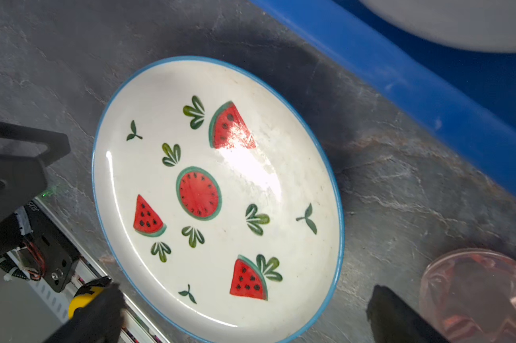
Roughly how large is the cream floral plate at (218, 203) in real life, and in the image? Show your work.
Physical span ≈ 19.7 cm
Edges: (145, 68), (292, 338)
Span in the image = √((292 - 145)² + (338 - 68)²) = 307 px
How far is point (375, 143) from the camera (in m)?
0.17
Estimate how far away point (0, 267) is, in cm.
39.0
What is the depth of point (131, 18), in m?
0.22
